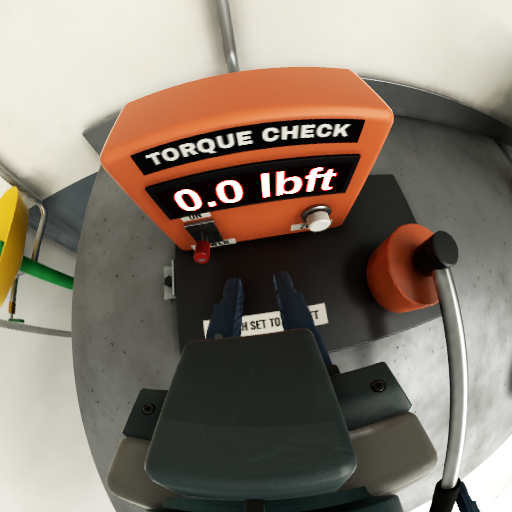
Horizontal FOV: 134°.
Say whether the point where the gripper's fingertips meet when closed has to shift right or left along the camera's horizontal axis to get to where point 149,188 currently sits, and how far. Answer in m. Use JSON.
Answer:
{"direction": "left", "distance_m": 0.069}

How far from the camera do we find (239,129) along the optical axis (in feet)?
0.315

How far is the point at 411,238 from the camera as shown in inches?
6.48

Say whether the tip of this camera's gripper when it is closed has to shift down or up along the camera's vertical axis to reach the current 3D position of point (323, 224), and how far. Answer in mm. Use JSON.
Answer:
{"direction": "up", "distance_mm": 49}

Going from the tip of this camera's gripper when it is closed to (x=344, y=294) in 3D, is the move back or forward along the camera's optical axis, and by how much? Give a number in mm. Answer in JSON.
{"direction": "forward", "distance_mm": 36}

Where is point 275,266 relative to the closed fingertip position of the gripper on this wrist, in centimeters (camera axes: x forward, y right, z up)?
(5.2, 1.8, 1.2)

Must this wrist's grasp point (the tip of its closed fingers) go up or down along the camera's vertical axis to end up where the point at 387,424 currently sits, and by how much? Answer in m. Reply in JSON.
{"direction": "down", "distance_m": 0.018}

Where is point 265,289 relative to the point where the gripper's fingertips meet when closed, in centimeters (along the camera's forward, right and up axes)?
(4.4, 0.8, -1.1)

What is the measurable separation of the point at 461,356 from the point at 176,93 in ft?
0.902

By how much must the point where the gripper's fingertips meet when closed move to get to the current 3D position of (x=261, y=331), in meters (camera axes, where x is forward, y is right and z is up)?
(0.030, 0.003, -0.049)

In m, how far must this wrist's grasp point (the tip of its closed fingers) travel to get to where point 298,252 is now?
0.074

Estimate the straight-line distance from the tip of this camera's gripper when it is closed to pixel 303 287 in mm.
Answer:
62

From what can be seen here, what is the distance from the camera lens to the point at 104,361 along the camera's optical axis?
213 millimetres

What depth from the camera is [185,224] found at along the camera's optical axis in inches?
6.79

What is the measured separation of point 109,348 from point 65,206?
51.7cm

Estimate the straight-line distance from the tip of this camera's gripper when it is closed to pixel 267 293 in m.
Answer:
0.046

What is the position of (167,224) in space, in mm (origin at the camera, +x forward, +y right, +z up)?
(171, -74, 26)

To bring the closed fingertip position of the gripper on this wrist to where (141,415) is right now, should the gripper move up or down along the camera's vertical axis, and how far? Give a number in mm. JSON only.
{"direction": "down", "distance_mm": 25}

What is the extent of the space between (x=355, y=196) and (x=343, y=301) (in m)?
0.101

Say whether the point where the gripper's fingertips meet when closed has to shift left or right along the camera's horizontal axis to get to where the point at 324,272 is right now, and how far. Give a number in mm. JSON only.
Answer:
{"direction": "right", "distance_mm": 67}
